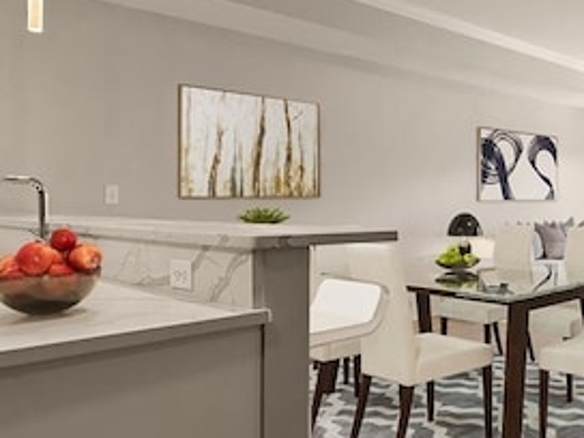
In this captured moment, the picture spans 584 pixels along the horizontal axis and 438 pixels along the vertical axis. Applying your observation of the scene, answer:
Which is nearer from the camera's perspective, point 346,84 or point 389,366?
point 389,366

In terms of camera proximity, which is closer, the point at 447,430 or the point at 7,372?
the point at 7,372

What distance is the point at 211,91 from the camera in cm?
471

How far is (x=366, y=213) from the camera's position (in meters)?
5.64

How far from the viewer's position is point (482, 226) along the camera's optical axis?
6594 millimetres

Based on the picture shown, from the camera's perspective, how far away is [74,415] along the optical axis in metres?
1.34

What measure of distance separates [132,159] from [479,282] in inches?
89.7

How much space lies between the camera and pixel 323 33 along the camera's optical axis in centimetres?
469

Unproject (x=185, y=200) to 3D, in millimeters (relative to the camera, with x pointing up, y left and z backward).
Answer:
(121, 651, -4614)

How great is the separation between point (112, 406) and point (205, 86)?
354 centimetres

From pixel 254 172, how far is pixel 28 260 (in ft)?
11.5

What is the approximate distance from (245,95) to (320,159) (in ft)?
2.63

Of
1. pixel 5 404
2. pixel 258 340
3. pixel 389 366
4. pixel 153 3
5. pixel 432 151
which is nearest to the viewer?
pixel 5 404

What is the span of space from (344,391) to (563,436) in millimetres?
1356

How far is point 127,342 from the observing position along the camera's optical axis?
1.36 meters

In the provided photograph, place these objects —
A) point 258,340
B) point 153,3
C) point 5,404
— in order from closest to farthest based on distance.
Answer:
point 5,404, point 258,340, point 153,3

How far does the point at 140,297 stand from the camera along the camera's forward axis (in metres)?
1.76

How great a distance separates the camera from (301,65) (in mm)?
5183

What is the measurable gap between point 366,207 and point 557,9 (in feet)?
7.18

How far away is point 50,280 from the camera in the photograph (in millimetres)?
1473

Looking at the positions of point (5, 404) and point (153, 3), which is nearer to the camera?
point (5, 404)

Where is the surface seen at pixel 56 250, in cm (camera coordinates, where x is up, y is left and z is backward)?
(-6, 48, -156)

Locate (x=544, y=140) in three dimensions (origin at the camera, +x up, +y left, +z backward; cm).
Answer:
(89, -286, -726)
